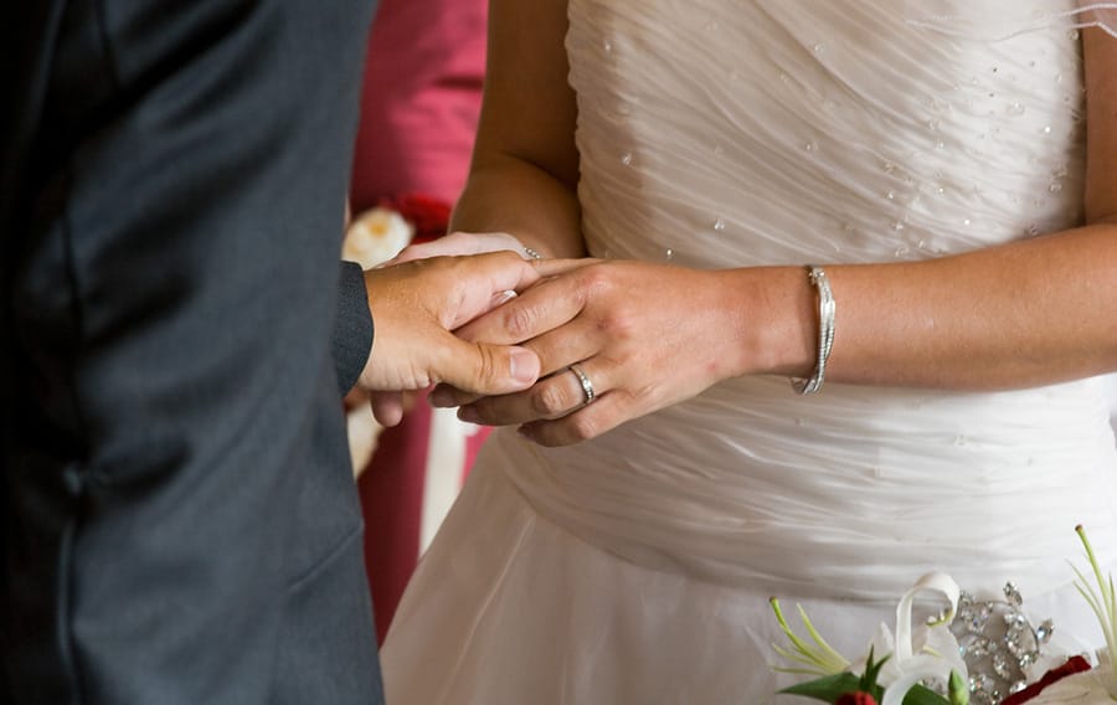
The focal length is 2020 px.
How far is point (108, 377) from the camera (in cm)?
65.2
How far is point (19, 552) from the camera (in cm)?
67.7
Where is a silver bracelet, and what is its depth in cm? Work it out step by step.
Location: (822, 332)
Edge pixels: (814, 392), (822, 268)
Apparent size = √((822 - 814)² + (392 - 268)²) = 124 px
True size ≈ 6.5 cm
Distance = focal length · true size / apparent size = 2020 · 6.5 / 124 = 105.9 cm
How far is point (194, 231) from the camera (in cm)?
65.8
